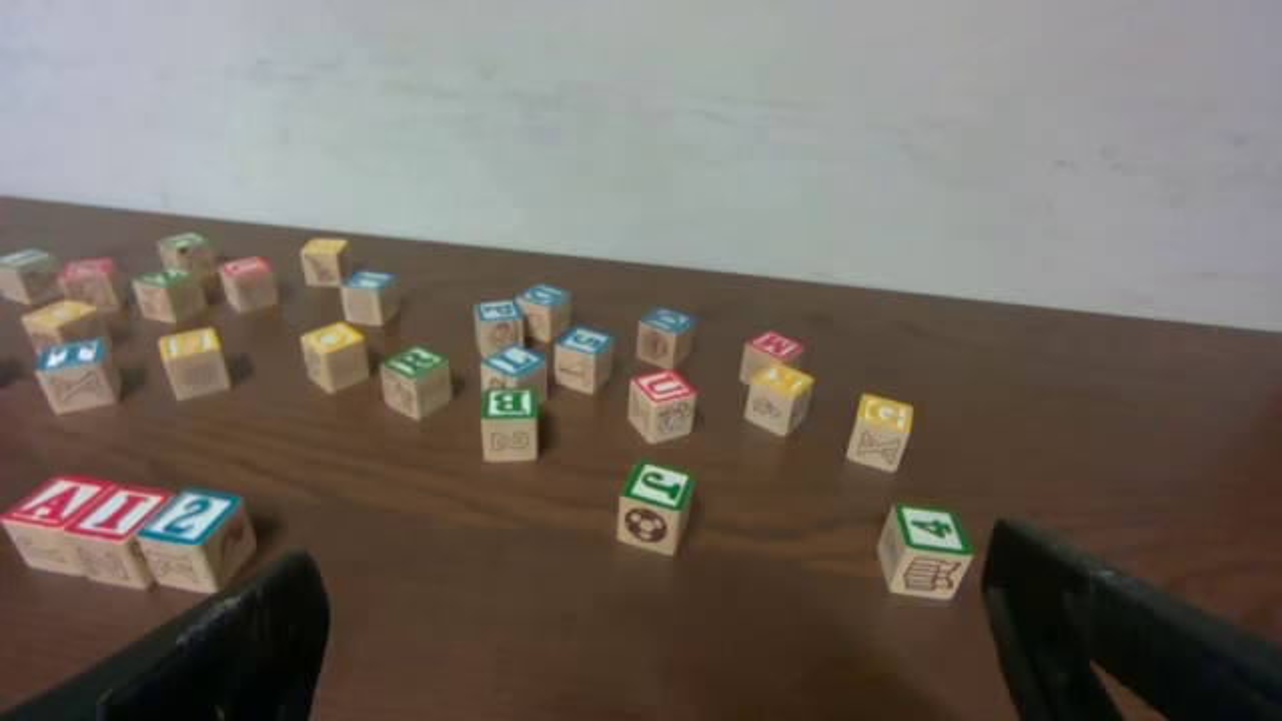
Planning a pinch grasp on the cube at [656, 497]: how wide is it?
Approximately 3.2 centimetres.

How far off is the cube at [656, 497] from whoever took this picture?
Approximately 31.1 centimetres.

Please tell me the depth of the block at [197, 541] as seen from the camera.
Approximately 26.8 centimetres.

